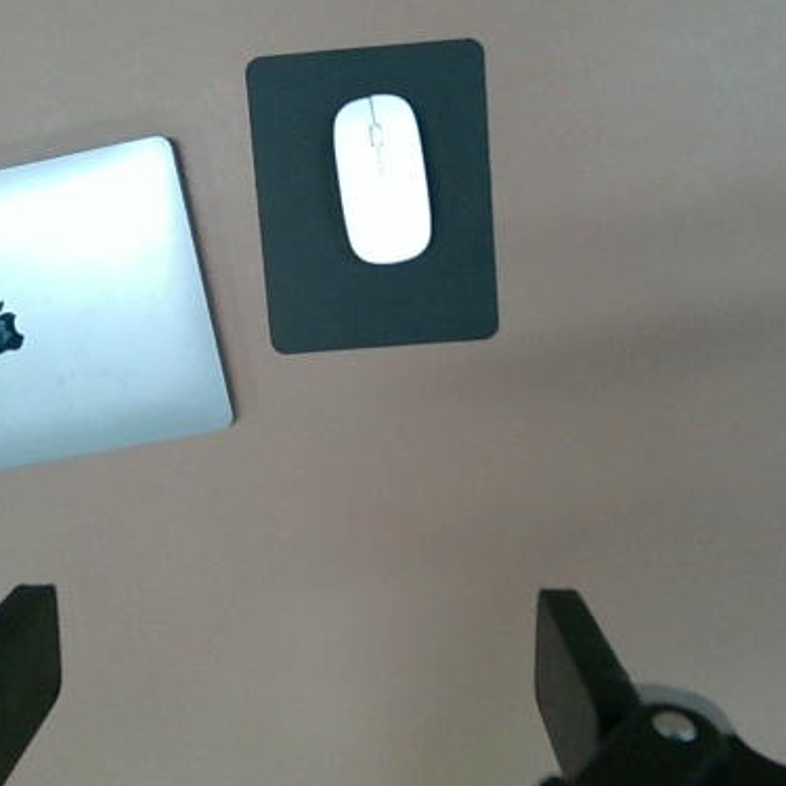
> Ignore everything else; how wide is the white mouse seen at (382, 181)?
Approx. 6.0 cm
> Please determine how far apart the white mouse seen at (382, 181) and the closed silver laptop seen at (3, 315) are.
Approx. 28.7 cm
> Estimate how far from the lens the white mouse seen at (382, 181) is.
Approx. 54.8 cm
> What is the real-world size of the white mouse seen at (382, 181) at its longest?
Approx. 11.3 cm
